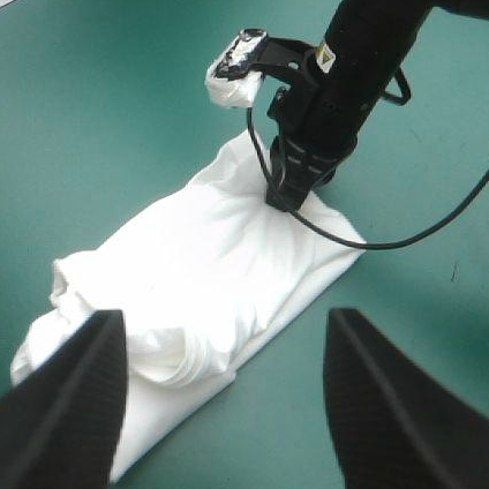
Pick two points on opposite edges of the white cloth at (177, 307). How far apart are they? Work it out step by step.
Physical size ≈ 15.2 cm
Edge pixels: (111, 237), (236, 369)
Size in the image = √((236 - 111)² + (369 - 237)²) = 182 px
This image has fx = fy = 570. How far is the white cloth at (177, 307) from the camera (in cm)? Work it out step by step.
Distance = focal length × physical size / size in the image = 570 × 15.2 / 182 = 47.6 cm
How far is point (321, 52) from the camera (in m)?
0.382
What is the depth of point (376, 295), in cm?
47.6
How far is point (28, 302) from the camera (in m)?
0.466
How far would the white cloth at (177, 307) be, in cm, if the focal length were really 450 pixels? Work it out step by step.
Distance = focal length × physical size / size in the image = 450 × 15.2 / 182 = 37.6 cm
